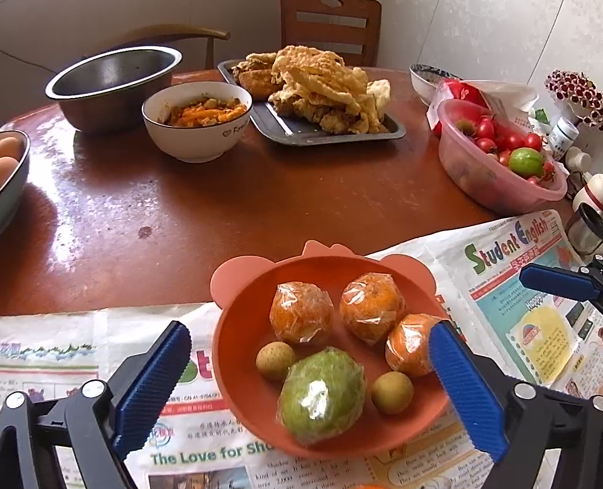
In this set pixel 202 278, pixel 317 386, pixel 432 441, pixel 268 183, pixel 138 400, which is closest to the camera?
pixel 138 400

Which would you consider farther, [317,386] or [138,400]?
[317,386]

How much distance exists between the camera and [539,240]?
1.031 ft

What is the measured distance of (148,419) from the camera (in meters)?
0.074

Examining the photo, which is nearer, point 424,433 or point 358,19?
point 424,433

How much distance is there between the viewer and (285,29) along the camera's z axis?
0.848 meters

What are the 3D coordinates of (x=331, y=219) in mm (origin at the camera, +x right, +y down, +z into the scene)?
(28, -23, 285)

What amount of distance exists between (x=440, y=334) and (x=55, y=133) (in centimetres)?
48.4

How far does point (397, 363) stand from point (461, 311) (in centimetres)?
9.9

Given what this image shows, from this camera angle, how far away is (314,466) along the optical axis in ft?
0.494

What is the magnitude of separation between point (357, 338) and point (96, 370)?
0.178m

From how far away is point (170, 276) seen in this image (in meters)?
0.219

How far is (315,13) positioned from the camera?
2.982ft

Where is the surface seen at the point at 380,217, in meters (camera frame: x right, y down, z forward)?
(0.077, -0.026, 0.297)

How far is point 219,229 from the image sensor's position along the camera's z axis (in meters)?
0.256

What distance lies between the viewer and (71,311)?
182 mm

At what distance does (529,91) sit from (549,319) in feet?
1.141
